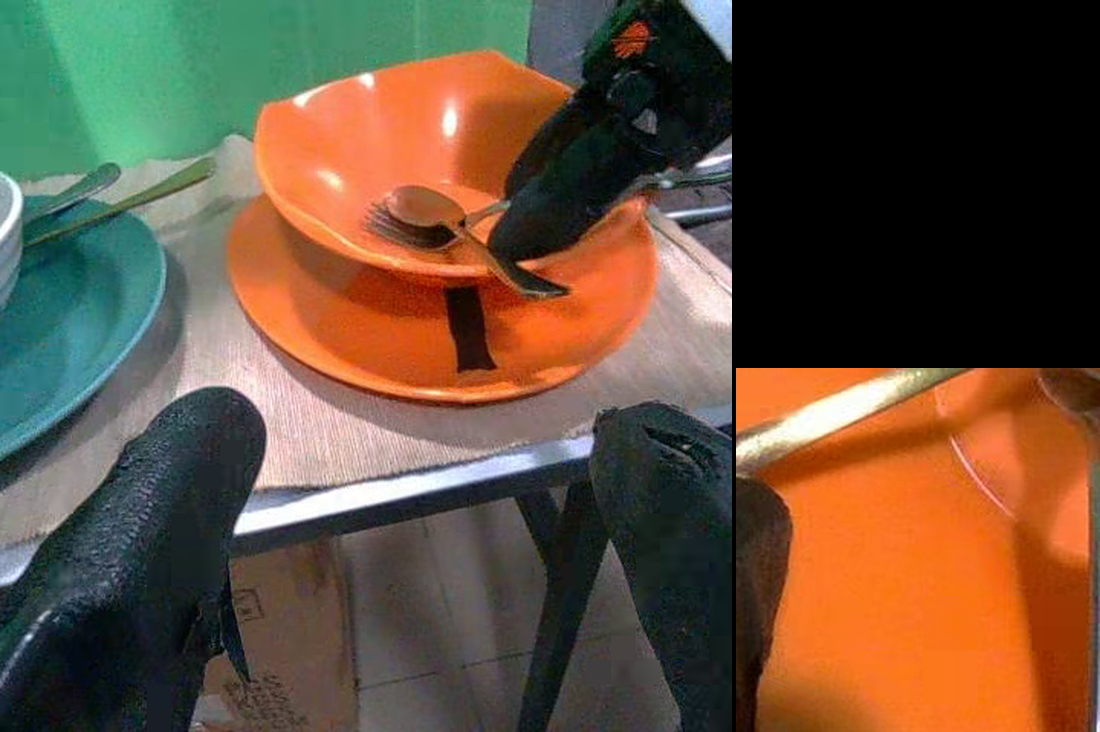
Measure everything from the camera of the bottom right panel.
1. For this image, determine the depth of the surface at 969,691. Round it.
5 in
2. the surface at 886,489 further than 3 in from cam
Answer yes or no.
yes
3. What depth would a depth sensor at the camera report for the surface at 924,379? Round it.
5 in
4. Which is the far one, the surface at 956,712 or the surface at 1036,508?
the surface at 1036,508
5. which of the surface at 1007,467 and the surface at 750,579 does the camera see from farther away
the surface at 1007,467
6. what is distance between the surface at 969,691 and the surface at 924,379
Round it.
2 in
